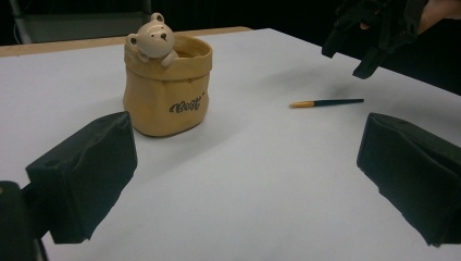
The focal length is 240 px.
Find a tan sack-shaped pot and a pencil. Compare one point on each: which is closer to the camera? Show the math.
Tan sack-shaped pot: at (165, 97), depth ≈ 20.3 cm
Pencil: at (322, 102), depth ≈ 33.7 cm
Comparison: 20.3 < 33.7
Closer to the camera: tan sack-shaped pot
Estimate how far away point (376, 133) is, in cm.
7.6
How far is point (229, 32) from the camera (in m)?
0.67
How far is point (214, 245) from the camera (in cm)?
15.0
